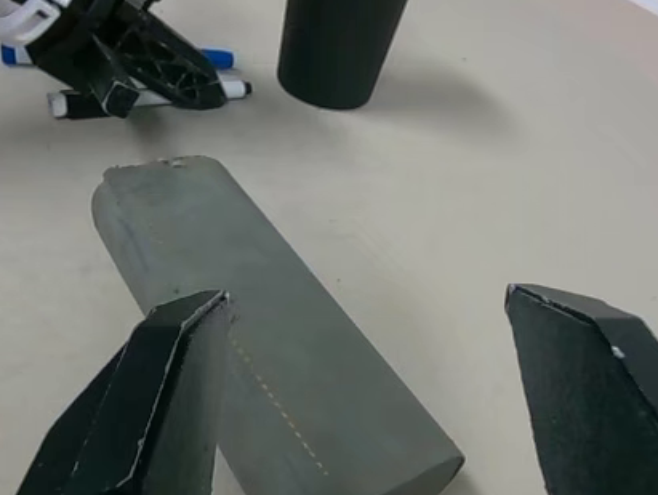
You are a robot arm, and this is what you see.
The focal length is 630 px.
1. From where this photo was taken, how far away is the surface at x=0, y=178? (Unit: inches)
9.8 inches
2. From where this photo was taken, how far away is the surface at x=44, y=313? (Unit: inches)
8.1 inches
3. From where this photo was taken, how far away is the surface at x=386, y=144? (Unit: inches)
13.4 inches
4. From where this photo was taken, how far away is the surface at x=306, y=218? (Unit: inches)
10.8 inches
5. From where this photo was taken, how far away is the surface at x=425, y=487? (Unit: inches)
6.7 inches
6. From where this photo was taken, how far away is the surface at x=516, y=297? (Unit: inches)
4.1 inches
